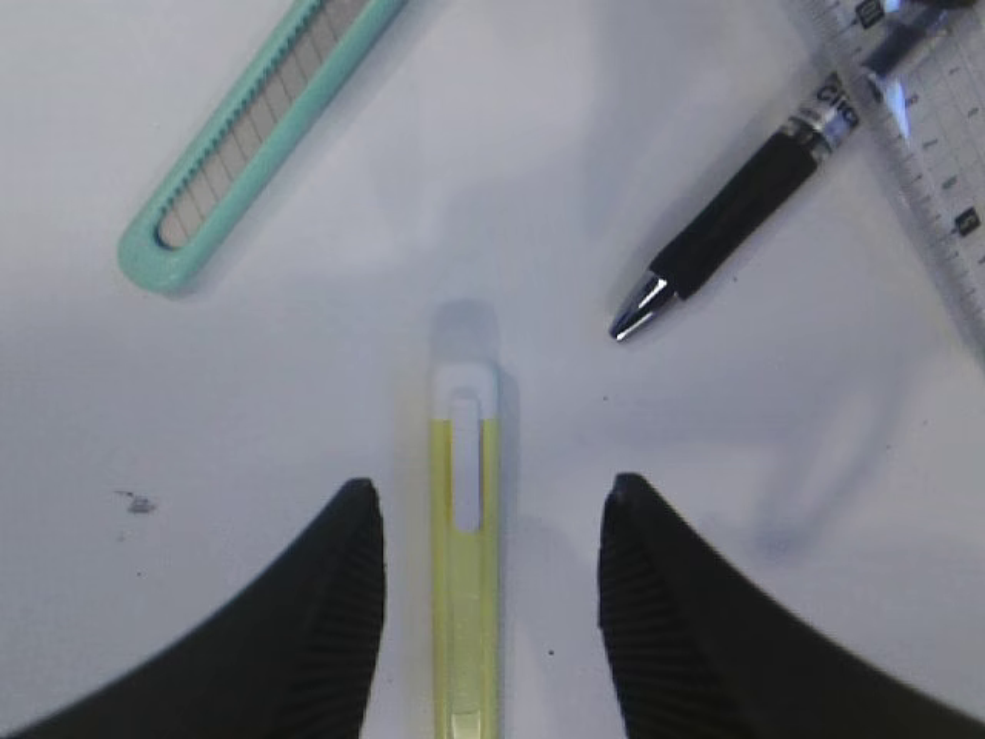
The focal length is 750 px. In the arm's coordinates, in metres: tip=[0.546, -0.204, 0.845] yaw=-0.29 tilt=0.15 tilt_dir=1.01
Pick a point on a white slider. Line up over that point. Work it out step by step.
White slider: at (467, 478)
Spot straight below the gripper: (476, 408)
Error right in the image ≈ -0.002 m
Error up in the image ≈ -0.014 m
Image right, in the arm's axes = (cos(yaw), sin(yaw)) = (cos(-0.29), sin(-0.29)) = (0.958, -0.286)
Image up, in the arm's axes = (-sin(yaw), cos(yaw)) = (0.286, 0.958)
Move = error right × image right + error up × image up = -0.002 × (0.958, -0.286) + (-0.014) × (0.286, 0.958) = (-0.006, -0.013) m
New position = tip + move = (0.546, -0.204) + (-0.006, -0.013) = (0.540, -0.217) m
Length of the move = √((-0.006)² + (-0.013)²) = 0.014 m
Lined up before moving (within 0.02 m)? 0.014 < 0.02, so yes
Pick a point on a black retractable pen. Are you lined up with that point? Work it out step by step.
Black retractable pen: at (733, 224)
Spot straight below the gripper: (476, 408)
Error right in the image ≈ 0.054 m
Error up in the image ≈ 0.038 m
Image right, in the arm's axes = (cos(yaw), sin(yaw)) = (cos(-0.29), sin(-0.29)) = (0.958, -0.286)
Image up, in the arm's axes = (-sin(yaw), cos(yaw)) = (0.286, 0.958)
Move = error right × image right + error up × image up = 0.054 × (0.958, -0.286) + 0.038 × (0.286, 0.958) = (0.063, 0.021) m
New position = tip + move = (0.546, -0.204) + (0.063, 0.021) = (0.609, -0.183) m
Length of the move = √(0.063² + 0.021²) = 0.066 m
Lined up (within 0.02 m)? 0.066 ≥ 0.02, so no
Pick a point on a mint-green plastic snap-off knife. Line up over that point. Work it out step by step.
Mint-green plastic snap-off knife: at (254, 131)
Spot straight below the gripper: (476, 408)
Error right in the image ≈ -0.044 m
Error up in the image ≈ 0.056 m
Image right, in the arm's axes = (cos(yaw), sin(yaw)) = (cos(-0.29), sin(-0.29)) = (0.958, -0.286)
Image up, in the arm's axes = (-sin(yaw), cos(yaw)) = (0.286, 0.958)
Move = error right × image right + error up × image up = -0.044 × (0.958, -0.286) + 0.056 × (0.286, 0.958) = (-0.026, 0.066) m
New position = tip + move = (0.546, -0.204) + (-0.026, 0.066) = (0.520, -0.138) m
Length of the move = √((-0.026)² + 0.066²) = 0.071 m
Lined up before moving (within 0.02 m)? 0.071 ≥ 0.02, so no
